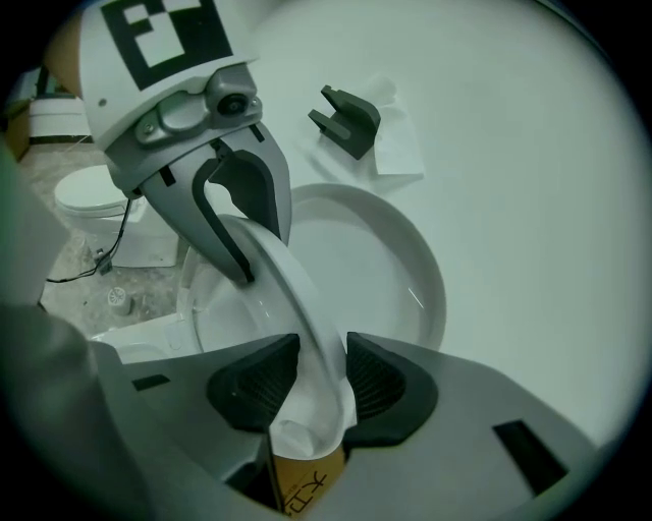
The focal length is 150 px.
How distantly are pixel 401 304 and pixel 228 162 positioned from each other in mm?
226

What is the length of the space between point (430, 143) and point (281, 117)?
0.517 m

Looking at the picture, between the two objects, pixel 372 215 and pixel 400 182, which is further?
pixel 400 182

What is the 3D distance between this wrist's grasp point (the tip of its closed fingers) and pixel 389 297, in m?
0.116

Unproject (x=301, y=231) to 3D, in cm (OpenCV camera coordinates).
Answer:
(-3.7, -4.2, 24.0)

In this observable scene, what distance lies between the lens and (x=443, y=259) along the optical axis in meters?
0.269

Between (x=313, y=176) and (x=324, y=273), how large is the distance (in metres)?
0.312

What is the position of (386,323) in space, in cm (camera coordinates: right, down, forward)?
(7.9, 8.3, 17.9)

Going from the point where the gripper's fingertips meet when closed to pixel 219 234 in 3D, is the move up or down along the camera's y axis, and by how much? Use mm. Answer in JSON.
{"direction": "up", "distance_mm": 69}

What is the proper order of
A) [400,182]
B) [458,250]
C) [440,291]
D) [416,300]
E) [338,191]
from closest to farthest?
[440,291] < [416,300] < [338,191] < [458,250] < [400,182]

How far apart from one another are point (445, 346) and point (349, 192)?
0.382 metres

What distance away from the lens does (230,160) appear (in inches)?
3.73

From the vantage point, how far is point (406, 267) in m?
0.173

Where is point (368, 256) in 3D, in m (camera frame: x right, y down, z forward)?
(0.057, -0.001, 0.197)

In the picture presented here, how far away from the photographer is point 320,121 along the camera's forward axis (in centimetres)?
29.2

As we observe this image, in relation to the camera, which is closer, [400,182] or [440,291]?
[440,291]

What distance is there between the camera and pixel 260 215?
12.8 centimetres

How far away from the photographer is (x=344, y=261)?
0.693 feet

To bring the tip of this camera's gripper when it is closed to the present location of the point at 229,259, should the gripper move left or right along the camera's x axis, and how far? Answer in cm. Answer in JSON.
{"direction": "left", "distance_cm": 6.0}

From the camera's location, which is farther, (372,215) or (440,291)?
(372,215)

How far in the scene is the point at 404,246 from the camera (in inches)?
6.81

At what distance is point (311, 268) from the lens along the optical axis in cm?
23.3

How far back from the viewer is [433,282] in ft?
0.478

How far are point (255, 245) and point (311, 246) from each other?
0.128m

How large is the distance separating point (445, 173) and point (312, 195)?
0.282 metres

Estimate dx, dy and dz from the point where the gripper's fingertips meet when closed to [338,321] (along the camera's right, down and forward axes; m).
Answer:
(0.027, 0.036, 0.102)

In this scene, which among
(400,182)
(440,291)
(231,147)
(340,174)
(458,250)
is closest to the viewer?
(231,147)
